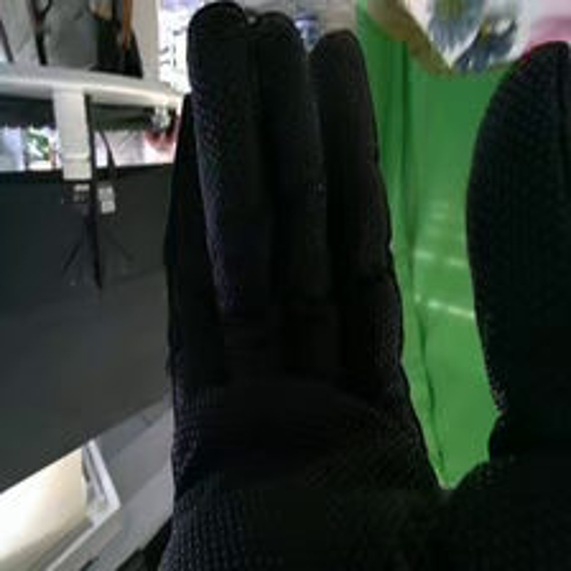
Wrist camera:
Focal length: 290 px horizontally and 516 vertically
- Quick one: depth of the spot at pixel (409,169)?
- The range from the camera to the spot at pixel (409,169) is 134.9 cm.
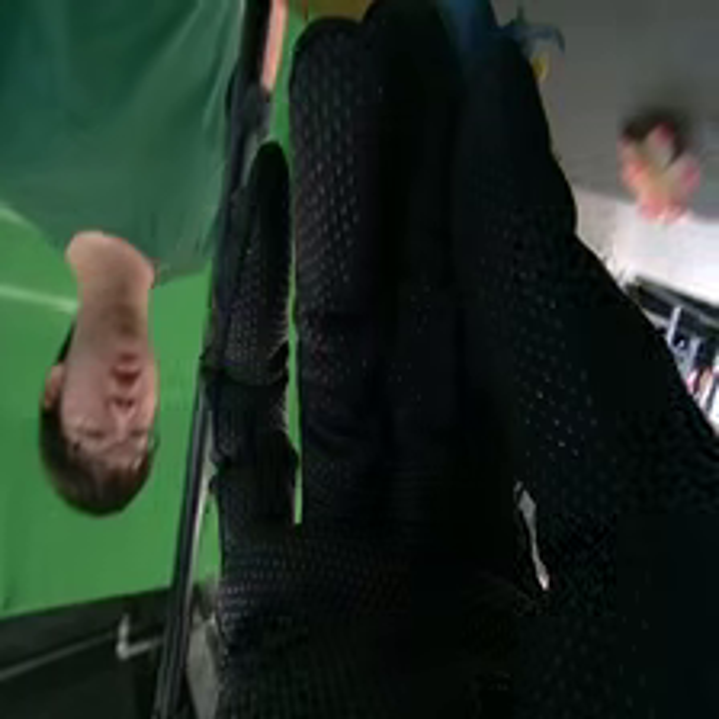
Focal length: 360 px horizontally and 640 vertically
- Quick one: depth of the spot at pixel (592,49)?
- The range from the camera to the spot at pixel (592,49) is 19.0 cm.
